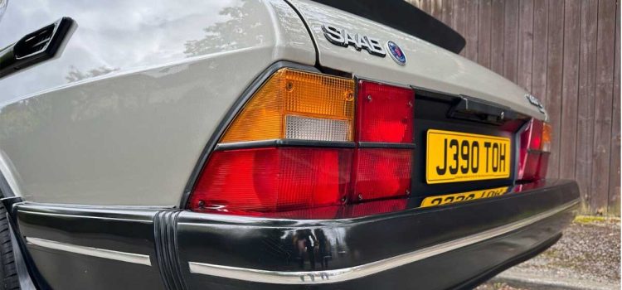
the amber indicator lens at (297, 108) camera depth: 106 centimetres
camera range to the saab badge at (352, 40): 115 centimetres
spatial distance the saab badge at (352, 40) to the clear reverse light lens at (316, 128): 19 centimetres
